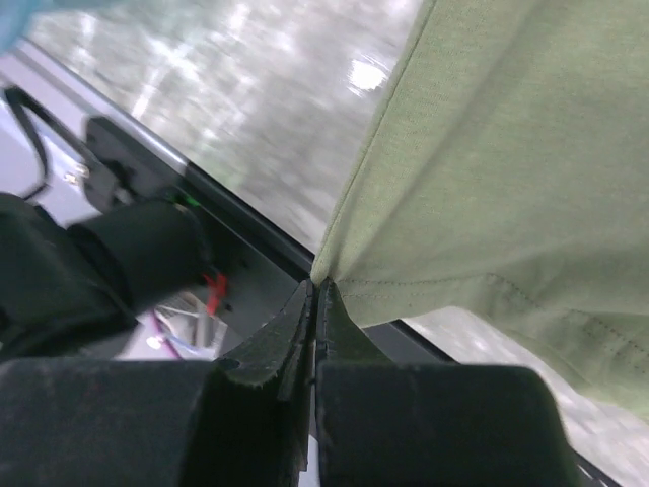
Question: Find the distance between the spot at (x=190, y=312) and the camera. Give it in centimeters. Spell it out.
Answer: Twenty-nine centimetres

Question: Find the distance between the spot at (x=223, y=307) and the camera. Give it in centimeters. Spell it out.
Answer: Twenty-six centimetres

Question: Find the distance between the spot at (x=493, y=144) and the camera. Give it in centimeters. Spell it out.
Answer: Fifteen centimetres

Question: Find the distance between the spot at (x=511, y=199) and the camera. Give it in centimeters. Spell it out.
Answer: Fifteen centimetres

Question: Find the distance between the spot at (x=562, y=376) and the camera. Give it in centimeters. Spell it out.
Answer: Seventeen centimetres

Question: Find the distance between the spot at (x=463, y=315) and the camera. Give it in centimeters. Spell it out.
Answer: Nineteen centimetres

